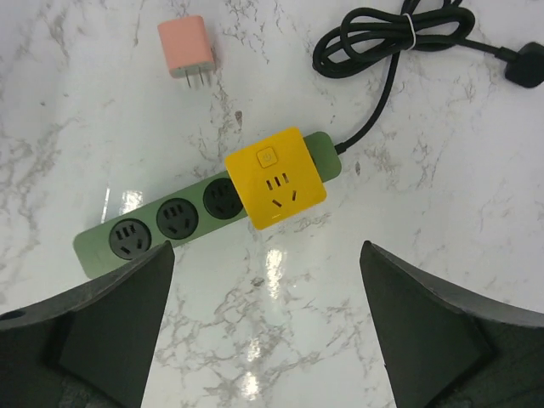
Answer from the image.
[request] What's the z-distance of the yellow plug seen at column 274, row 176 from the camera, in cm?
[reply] It's roughly 23.9 cm from the lens.
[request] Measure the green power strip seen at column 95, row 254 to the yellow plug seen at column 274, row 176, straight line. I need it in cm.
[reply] About 17.6 cm.
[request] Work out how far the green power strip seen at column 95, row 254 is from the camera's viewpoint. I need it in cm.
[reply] About 28.9 cm from the camera.
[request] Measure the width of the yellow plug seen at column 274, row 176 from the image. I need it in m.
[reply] I'd say 0.058 m.
